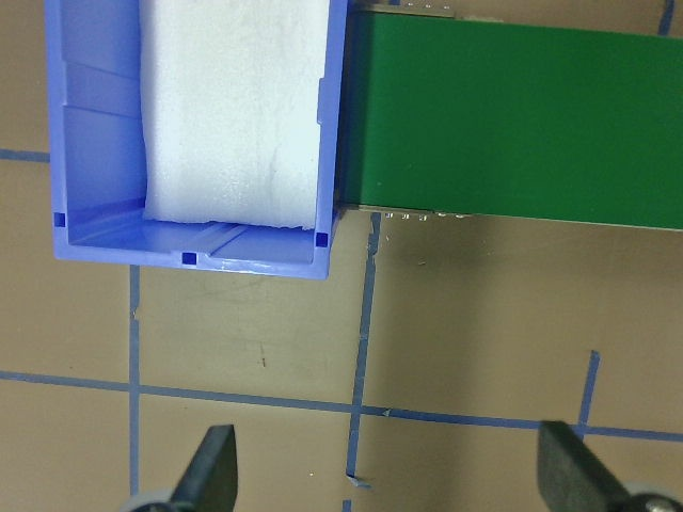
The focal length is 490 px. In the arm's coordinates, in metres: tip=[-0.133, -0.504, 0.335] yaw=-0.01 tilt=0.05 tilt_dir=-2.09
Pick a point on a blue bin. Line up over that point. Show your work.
Blue bin: pixel (91, 161)
Spot straight below the gripper: (367, 261)
Error right in the picture ≈ -0.212 m
Error up in the picture ≈ 0.099 m
Picture right, in the arm's axes = (cos(yaw), sin(yaw)) = (cos(-0.01), sin(-0.01)) = (1.000, -0.010)
Picture up, in the arm's axes = (-sin(yaw), cos(yaw)) = (0.010, 1.000)
Move = error right * picture right + error up * picture up = -0.212 * (1.000, -0.010) + 0.099 * (0.010, 1.000) = (-0.211, 0.101) m
Goal = tip + move = (-0.133, -0.504) + (-0.211, 0.101) = (-0.344, -0.403) m
Length of the move = sqrt((-0.211)^2 + 0.101^2) = 0.234 m
Lined up before moving (within 0.02 m)? 0.234 >= 0.02, so no
